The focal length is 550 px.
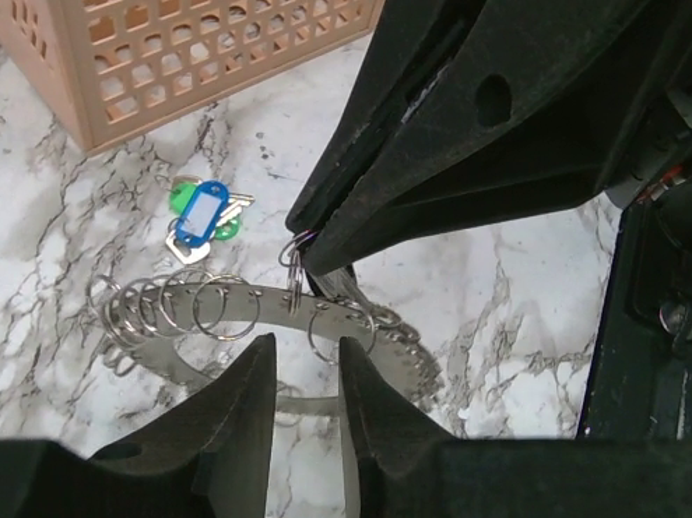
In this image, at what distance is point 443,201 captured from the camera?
0.150 metres

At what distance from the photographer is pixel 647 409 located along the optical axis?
36.0 cm

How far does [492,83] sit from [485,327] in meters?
0.284

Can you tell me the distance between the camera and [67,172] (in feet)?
1.109

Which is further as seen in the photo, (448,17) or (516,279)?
(516,279)

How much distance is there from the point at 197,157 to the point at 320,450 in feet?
0.674

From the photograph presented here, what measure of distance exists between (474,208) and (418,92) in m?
0.047

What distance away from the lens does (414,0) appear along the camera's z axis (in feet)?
0.333

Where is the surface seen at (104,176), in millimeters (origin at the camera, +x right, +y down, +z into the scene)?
(-153, -52, 343)

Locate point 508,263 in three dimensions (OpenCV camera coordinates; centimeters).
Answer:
(11.4, 0.3, 38.9)

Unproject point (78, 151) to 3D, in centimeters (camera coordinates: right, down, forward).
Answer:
(-17.1, -6.9, 34.7)

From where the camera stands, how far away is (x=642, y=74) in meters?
0.087

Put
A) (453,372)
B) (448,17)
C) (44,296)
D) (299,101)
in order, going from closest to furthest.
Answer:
(448,17)
(44,296)
(453,372)
(299,101)

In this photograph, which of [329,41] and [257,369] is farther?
[329,41]

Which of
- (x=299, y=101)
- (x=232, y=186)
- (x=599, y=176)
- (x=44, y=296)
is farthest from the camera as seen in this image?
(x=299, y=101)

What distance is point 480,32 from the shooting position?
0.090 m

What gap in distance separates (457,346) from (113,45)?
0.266 meters

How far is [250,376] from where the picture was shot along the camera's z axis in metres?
0.111

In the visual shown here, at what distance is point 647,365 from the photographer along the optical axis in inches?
14.84

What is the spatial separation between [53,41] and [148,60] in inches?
2.38

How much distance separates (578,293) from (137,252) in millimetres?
298

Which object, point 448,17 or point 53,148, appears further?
point 53,148

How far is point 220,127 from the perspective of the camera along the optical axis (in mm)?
382
